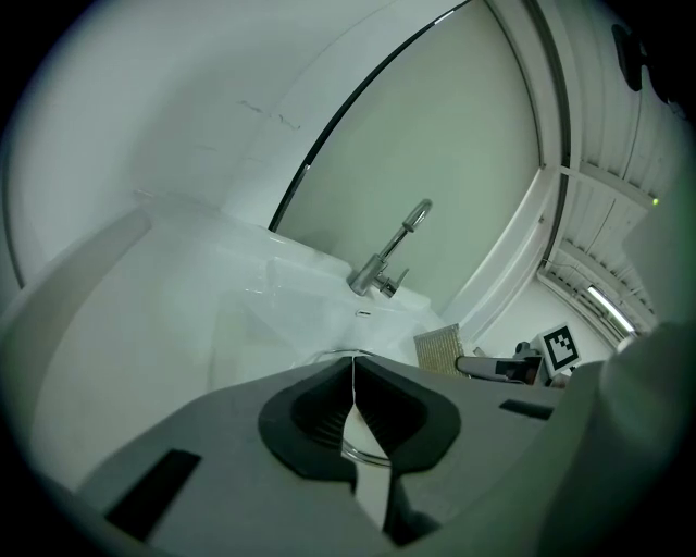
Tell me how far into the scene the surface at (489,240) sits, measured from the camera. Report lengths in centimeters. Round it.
109 centimeters
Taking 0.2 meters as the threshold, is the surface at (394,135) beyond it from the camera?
Yep
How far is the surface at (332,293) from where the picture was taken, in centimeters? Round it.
35 centimeters
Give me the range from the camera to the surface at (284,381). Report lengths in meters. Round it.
0.07 meters
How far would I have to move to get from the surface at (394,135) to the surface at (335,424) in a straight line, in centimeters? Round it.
64 centimeters
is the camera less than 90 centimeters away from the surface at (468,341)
Nope
